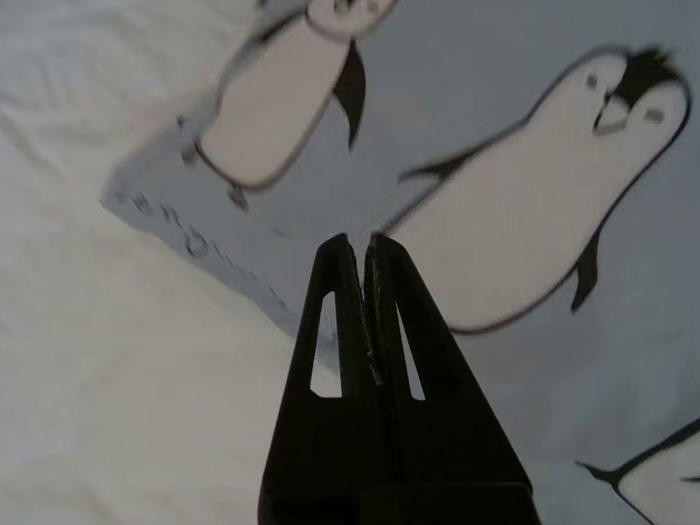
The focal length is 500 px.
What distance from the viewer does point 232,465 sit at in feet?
1.144

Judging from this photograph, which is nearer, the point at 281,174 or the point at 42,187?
the point at 281,174

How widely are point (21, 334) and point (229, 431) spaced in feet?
0.740

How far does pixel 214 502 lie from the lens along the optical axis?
34.8 cm

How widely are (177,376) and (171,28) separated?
306 millimetres

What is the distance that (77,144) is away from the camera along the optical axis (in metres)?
0.447

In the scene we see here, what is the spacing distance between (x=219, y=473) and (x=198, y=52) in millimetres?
344

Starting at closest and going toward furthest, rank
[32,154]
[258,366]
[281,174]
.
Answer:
[281,174] < [258,366] < [32,154]

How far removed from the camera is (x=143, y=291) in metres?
0.398

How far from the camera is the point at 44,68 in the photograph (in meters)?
0.476

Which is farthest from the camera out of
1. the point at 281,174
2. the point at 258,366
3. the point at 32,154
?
the point at 32,154

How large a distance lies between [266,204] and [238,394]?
16.8cm

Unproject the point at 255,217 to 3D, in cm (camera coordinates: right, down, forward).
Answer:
(-5.1, -2.4, 26.0)

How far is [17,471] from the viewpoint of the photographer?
0.401 metres

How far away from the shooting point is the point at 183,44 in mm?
433

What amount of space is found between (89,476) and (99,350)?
9.9cm

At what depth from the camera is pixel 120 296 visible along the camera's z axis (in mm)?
404

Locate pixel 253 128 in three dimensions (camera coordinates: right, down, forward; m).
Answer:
(-0.050, -0.068, 0.251)

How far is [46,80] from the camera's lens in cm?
47.2

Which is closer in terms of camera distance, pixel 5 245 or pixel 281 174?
pixel 281 174

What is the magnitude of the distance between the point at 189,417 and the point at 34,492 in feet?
0.525

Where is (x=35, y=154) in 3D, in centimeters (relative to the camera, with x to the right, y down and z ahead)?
(-30.0, -10.3, 45.9)
